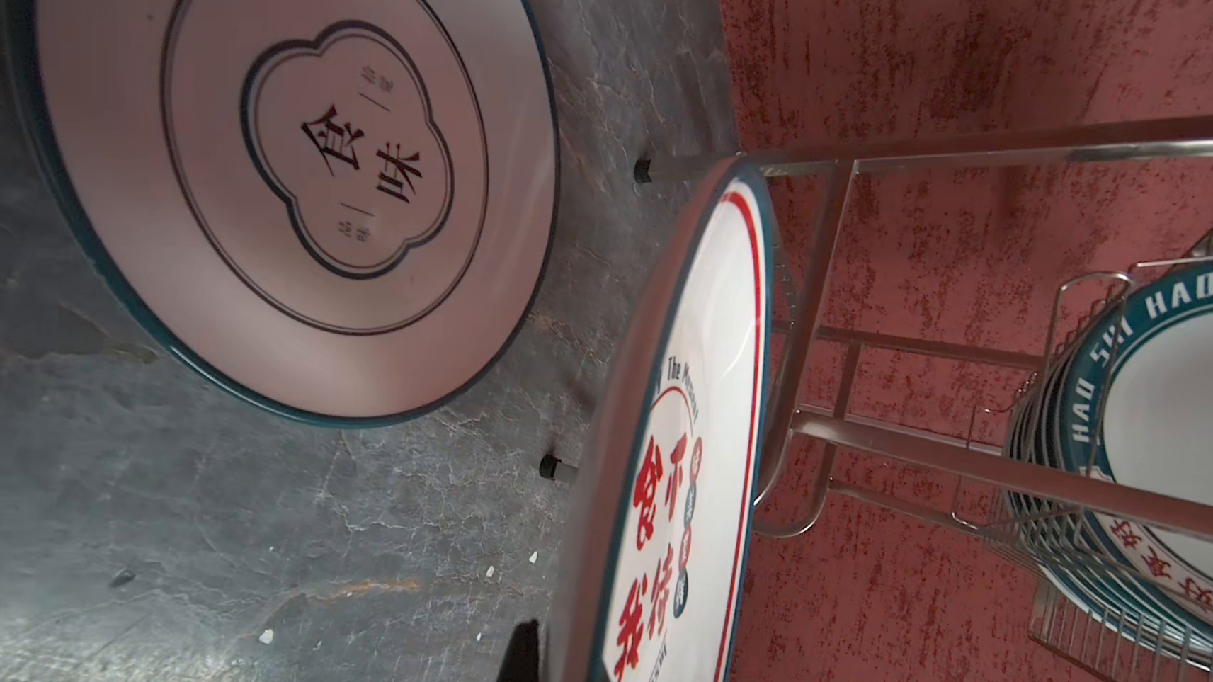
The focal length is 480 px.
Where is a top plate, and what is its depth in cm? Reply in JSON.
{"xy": [294, 134], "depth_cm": 16.7}
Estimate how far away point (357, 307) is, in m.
0.195
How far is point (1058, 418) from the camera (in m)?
0.240
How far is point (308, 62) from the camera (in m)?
0.167
